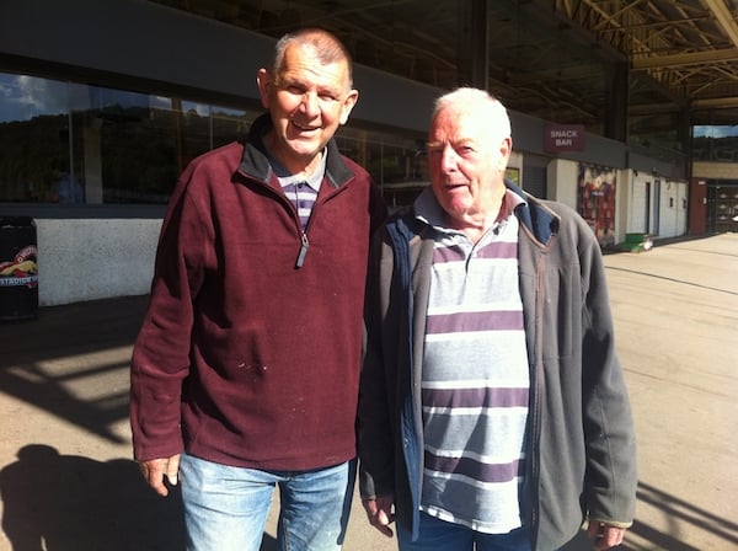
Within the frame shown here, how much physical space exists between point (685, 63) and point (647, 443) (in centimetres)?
2379

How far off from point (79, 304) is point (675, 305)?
29.4ft

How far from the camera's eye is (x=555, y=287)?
1.68 meters

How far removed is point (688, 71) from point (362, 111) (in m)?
22.6

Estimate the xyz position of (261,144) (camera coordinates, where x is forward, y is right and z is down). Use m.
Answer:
(1.80, -0.32, -0.38)

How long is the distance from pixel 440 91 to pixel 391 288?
499 inches

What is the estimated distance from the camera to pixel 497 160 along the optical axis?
5.70 feet

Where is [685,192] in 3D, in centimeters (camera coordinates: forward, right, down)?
(3422, 1759, -461)

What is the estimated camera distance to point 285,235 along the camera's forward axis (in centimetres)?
172

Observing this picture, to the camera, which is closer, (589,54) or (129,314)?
(129,314)

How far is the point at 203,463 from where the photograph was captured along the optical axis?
175cm

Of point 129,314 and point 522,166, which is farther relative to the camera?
point 522,166

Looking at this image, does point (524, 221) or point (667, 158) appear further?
point (667, 158)

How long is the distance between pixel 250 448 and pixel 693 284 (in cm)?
1274

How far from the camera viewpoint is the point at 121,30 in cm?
785

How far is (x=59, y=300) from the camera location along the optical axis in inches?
323

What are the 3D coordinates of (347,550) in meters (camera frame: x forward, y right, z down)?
(2.93, -0.10, 1.31)

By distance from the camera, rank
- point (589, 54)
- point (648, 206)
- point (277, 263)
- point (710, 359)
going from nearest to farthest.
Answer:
point (277, 263) < point (710, 359) < point (589, 54) < point (648, 206)

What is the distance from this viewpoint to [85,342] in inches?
244

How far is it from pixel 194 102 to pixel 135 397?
9046mm

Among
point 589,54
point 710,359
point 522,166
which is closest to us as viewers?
point 710,359

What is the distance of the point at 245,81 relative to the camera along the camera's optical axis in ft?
30.7

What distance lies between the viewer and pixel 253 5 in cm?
1138
